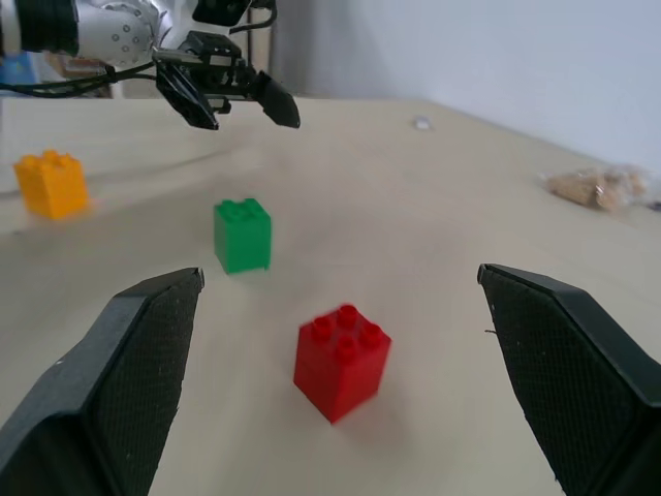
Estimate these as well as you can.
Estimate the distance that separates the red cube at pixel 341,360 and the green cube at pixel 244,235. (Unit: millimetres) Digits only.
125
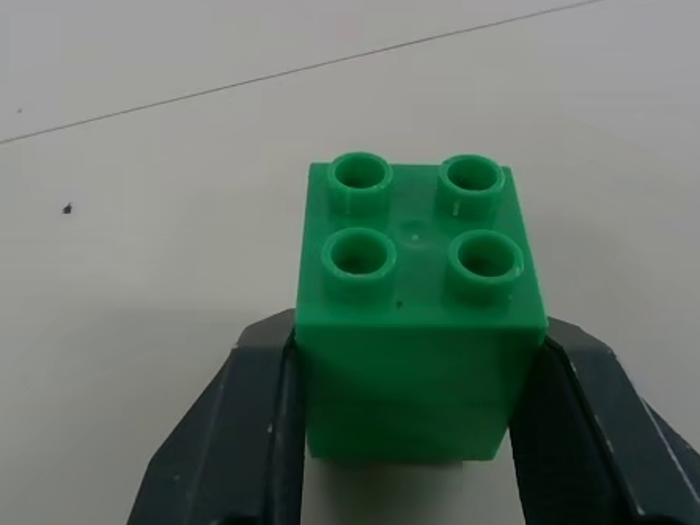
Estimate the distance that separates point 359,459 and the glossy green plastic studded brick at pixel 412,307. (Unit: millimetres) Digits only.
32
